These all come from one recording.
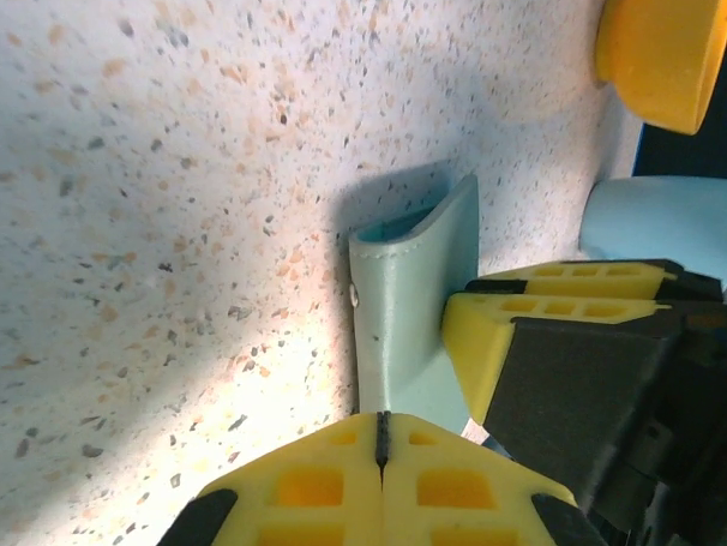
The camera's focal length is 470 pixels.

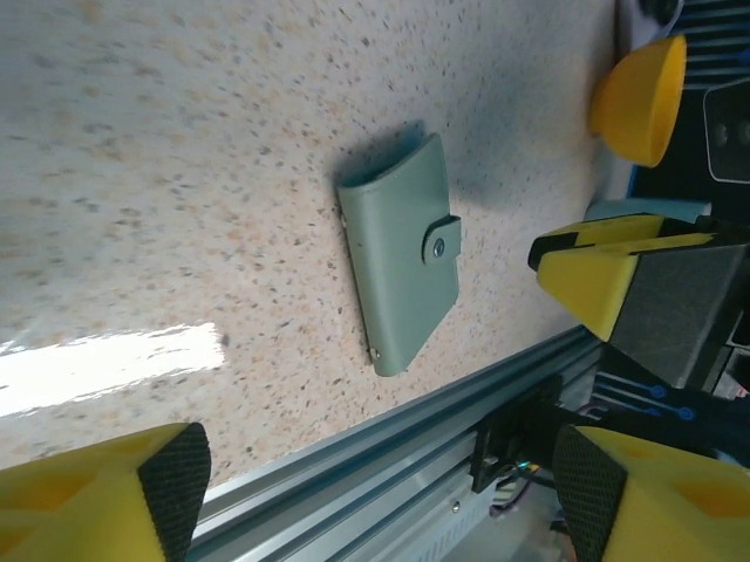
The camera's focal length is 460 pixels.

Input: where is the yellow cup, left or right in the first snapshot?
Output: right
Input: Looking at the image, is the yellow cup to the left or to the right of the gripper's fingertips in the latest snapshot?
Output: right
